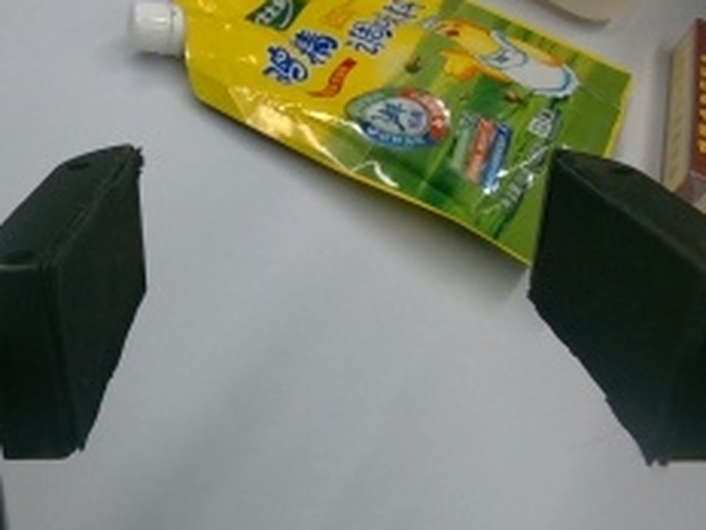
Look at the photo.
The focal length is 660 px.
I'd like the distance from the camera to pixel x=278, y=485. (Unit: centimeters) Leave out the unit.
19.4
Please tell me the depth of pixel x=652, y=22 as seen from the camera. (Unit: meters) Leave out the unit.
0.379
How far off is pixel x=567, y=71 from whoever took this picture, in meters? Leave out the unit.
0.303
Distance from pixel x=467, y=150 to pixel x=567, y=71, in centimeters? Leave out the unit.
8.5
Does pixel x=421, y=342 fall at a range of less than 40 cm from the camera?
yes
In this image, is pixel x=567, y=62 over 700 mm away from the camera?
no
